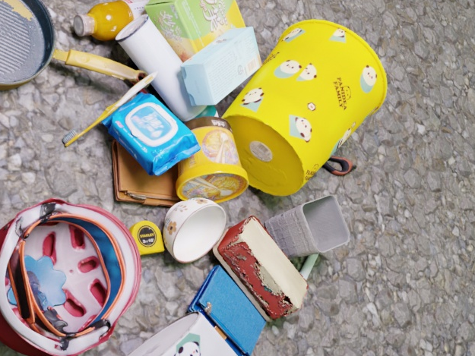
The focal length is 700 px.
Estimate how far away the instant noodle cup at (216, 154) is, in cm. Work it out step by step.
Edge pixels: (213, 116), (214, 201)
Actual size across the view ≈ 14.2 cm
Size in pixels = sqrt((214 - 213)^2 + (201 - 116)^2) = 85 px
Distance = focal length * actual size / size in pixels = 700 * 14.2 / 85 = 116.9 cm
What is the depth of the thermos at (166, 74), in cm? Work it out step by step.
Edge pixels: (129, 23), (199, 115)
Actual size across the view ≈ 19.8 cm
Size in pixels = sqrt((199 - 129)^2 + (115 - 23)^2) = 116 px
Distance = focal length * actual size / size in pixels = 700 * 19.8 / 116 = 119.5 cm
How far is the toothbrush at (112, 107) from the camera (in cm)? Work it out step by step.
Edge pixels: (63, 144), (157, 74)
Actual size across the view ≈ 18.8 cm
Size in pixels = sqrt((157 - 63)^2 + (144 - 74)^2) = 117 px
Distance = focal length * actual size / size in pixels = 700 * 18.8 / 117 = 112.5 cm
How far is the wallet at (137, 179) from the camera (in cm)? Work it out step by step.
Edge pixels: (112, 172), (177, 172)
Actual size across the view ≈ 10.9 cm
Size in pixels = 177 - 112 = 65 px
Distance = focal length * actual size / size in pixels = 700 * 10.9 / 65 = 117.4 cm
